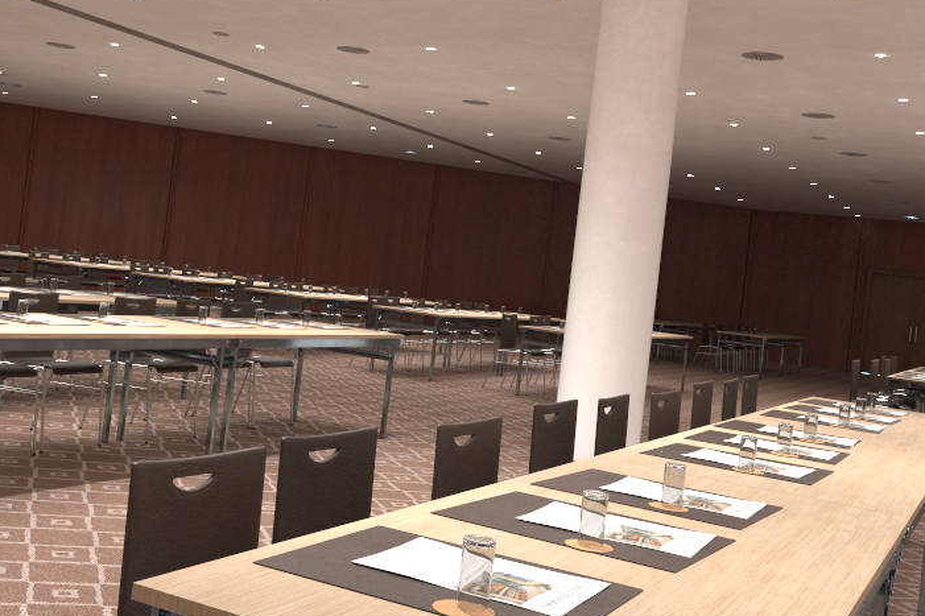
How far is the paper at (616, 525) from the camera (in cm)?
270.6
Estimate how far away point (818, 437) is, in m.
5.233
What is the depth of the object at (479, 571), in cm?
192.7
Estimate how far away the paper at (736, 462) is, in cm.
409.2
